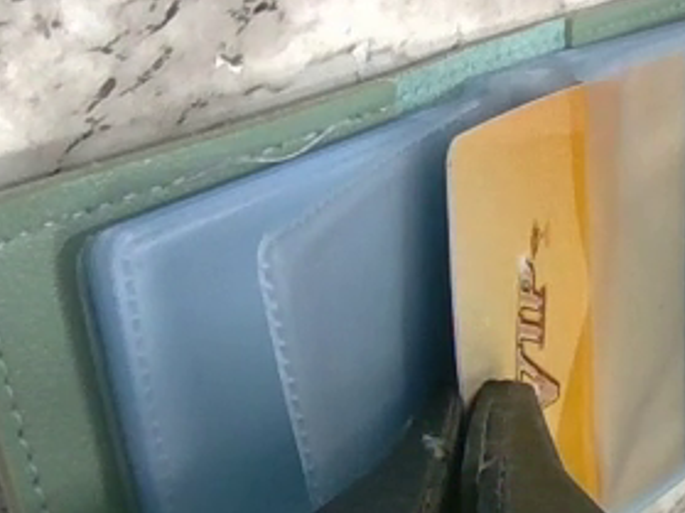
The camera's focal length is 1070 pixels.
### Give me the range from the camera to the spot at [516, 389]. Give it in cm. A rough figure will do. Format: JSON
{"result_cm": 14}

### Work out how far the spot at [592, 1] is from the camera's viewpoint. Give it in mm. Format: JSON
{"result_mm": 172}

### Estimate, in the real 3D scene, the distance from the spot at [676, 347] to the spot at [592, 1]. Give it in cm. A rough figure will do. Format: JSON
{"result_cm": 7}

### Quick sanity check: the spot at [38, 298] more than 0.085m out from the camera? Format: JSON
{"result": true}

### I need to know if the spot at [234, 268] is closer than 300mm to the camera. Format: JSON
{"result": true}

